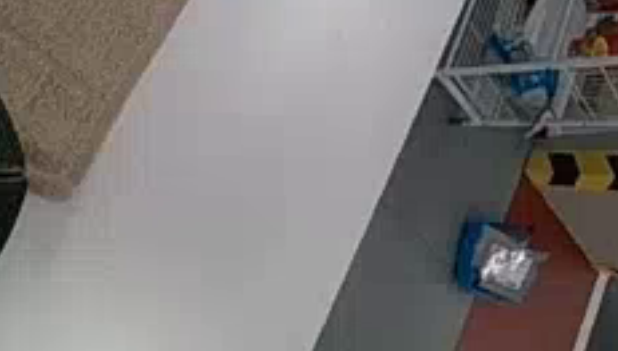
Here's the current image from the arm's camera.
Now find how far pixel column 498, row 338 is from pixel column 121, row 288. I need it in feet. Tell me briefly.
Roughly 7 ft in a straight line.

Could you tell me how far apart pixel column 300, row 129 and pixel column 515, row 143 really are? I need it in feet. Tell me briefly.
About 6 ft, straight-line.

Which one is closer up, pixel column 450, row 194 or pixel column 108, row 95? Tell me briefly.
Pixel column 108, row 95 is nearer.

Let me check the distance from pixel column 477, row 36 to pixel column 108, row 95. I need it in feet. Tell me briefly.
Around 6 ft.

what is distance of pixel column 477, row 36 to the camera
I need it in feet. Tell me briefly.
6 ft from the camera.

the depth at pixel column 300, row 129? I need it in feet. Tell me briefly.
Close to 1 ft.

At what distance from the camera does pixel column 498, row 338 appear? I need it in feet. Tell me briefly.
I'd estimate 7 ft.

